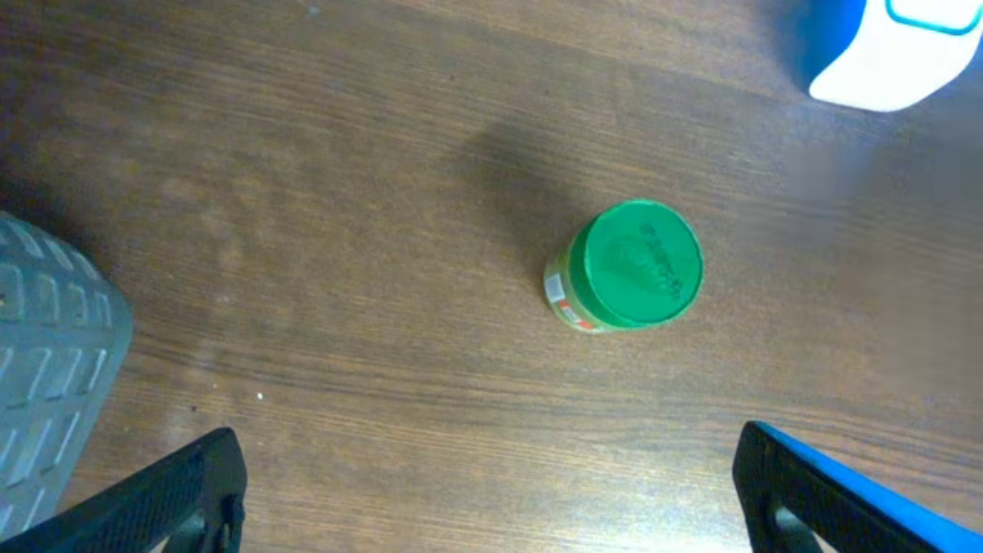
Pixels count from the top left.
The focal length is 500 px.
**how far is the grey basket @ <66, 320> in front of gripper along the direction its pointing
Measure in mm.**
Roughly 110 millimetres.

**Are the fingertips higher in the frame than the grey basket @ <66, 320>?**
No.

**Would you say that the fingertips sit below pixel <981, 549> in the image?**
No.

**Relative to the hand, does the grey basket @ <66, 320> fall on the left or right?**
From what I can see, left.

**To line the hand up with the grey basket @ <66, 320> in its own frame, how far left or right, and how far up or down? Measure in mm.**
You'd move 182 millimetres left and 37 millimetres down.

